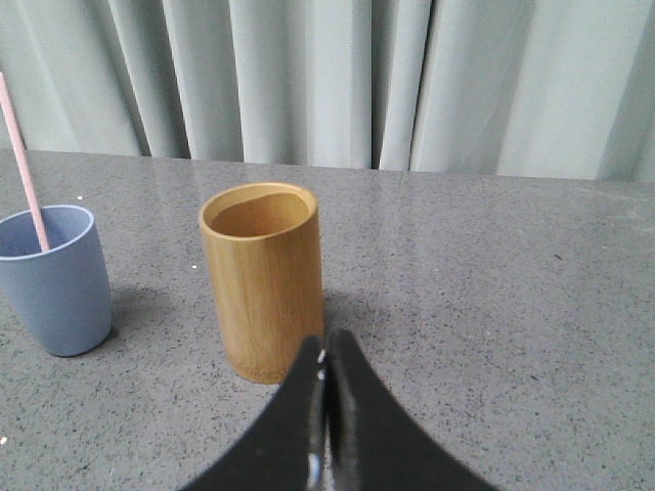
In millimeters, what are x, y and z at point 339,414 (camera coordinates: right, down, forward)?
(3, 31, 86)

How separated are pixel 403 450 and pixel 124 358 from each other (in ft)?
1.247

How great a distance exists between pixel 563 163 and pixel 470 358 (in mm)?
385

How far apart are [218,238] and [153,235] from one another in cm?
28.5

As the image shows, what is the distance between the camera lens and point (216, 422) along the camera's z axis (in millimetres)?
346

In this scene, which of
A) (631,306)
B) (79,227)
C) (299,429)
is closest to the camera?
(299,429)

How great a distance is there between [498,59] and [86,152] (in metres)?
0.610

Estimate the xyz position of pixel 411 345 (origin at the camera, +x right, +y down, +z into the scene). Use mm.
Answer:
(70, 90, 405)

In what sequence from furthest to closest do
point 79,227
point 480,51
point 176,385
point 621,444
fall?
point 480,51 → point 79,227 → point 176,385 → point 621,444

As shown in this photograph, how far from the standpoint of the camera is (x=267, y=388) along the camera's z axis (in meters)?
0.371

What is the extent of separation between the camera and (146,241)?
21.81 inches

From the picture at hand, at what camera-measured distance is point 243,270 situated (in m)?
0.317

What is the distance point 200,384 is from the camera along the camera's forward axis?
14.82 inches

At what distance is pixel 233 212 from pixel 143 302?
15.7cm

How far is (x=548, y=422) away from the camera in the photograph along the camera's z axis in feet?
1.112

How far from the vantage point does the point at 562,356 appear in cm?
39.0

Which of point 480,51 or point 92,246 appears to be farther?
point 480,51

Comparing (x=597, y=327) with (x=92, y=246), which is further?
(x=597, y=327)

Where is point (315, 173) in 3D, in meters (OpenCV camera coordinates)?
(-0.012, -0.083, 0.695)

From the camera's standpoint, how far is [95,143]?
0.769 m

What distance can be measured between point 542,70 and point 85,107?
62.6cm

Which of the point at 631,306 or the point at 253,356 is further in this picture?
the point at 631,306

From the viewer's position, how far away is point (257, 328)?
34.3 centimetres
